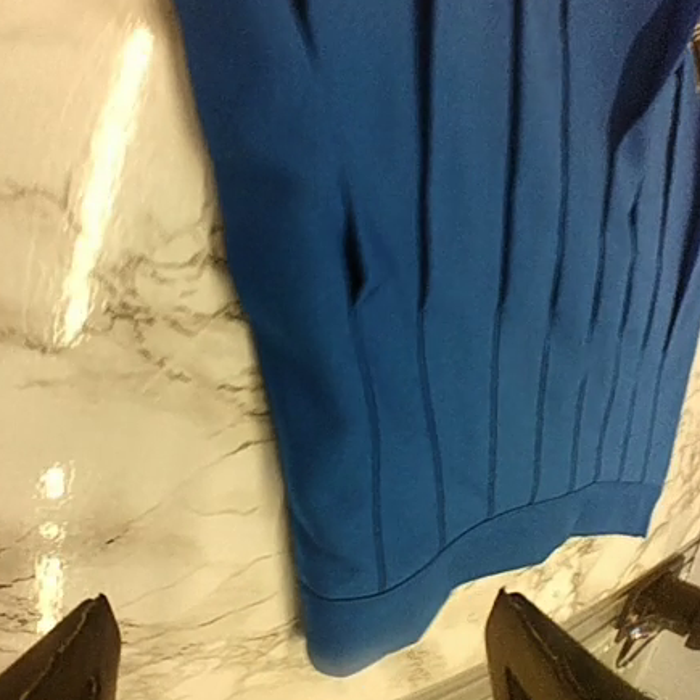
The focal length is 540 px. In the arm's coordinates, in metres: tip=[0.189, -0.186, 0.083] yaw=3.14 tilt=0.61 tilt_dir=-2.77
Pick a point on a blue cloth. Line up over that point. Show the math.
Blue cloth: at (475, 164)
Spot straight below the gripper: (158, 474)
Error right in the image ≈ 0.134 m
Error up in the image ≈ 0.098 m
Image right, in the arm's axes = (cos(yaw), sin(yaw)) = (cos(3.14), sin(3.14)) = (-1.000, 0.002)
Image up, in the arm's axes = (-sin(yaw), cos(yaw)) = (-0.002, -1.000)
Move = error right × image right + error up × image up = 0.134 × (-1.000, 0.002) + 0.098 × (-0.002, -1.000) = (-0.134, -0.098) m
Goal = tip + move = (0.189, -0.186) + (-0.134, -0.098) = (0.055, -0.284) m
Length of the move = √((-0.134)² + (-0.098)²) = 0.166 m
Lined up already (within 0.02 m)? 0.166 ≥ 0.02, so no
